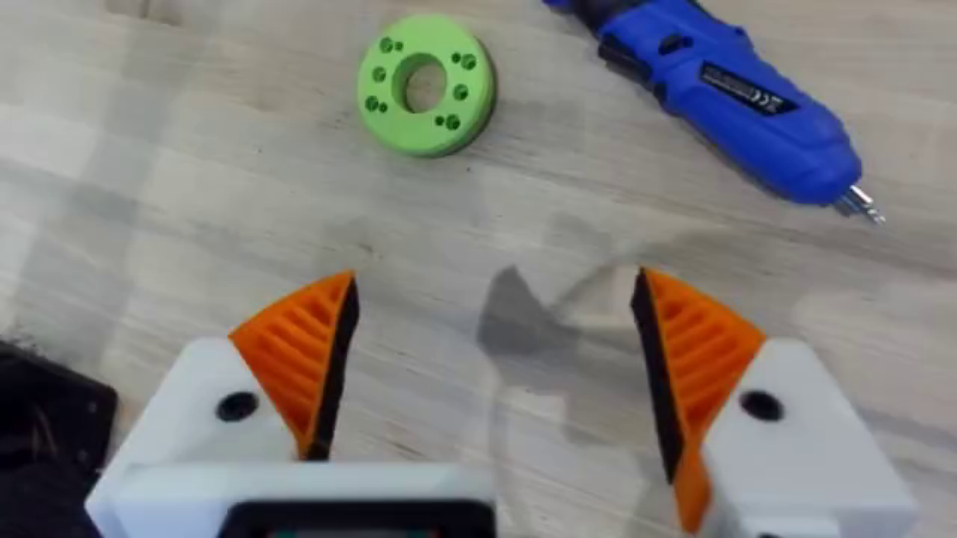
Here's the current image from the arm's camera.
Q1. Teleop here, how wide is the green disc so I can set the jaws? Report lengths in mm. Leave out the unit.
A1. 91

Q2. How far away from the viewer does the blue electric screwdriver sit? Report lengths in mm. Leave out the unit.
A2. 287

